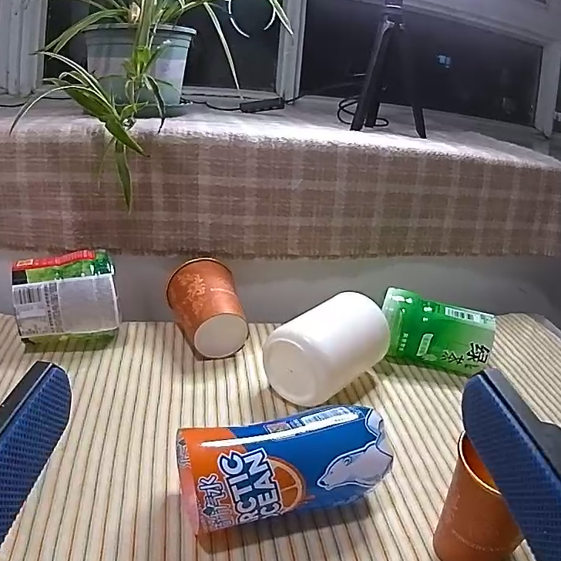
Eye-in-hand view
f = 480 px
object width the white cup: 7.0 centimetres
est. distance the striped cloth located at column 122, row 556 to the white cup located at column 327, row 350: 21.1 centimetres
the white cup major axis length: 11.6 centimetres
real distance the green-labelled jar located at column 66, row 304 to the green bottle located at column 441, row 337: 34.5 centimetres
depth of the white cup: 35.3 centimetres
